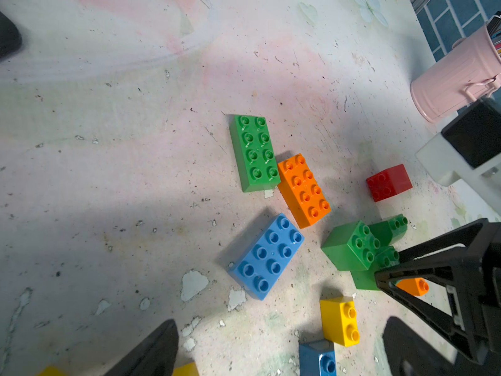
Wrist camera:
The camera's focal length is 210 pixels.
remaining fingertip advance to the long blue brick at (266, 256)? I need it in centimeters. Digits only.
Answer: 6.8
Exercise: find the lateral displacement from the fingertips to the long blue brick at (266, 256). I need it in centimeters. Digits only. Positive means right.
Answer: -1.1
